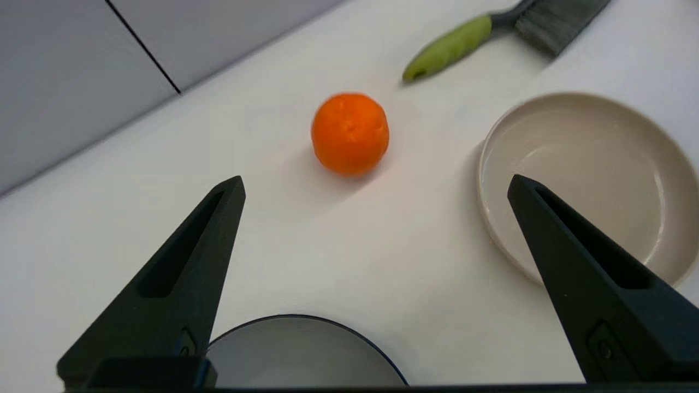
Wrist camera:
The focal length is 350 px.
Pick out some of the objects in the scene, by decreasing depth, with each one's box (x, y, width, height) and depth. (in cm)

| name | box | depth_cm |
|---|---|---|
| green handled brush | [402, 0, 208, 82] | 40.3 |
| beige plate | [477, 93, 222, 192] | 36.8 |
| white plate | [207, 315, 200, 73] | 30.4 |
| orange fruit | [311, 93, 78, 83] | 30.3 |

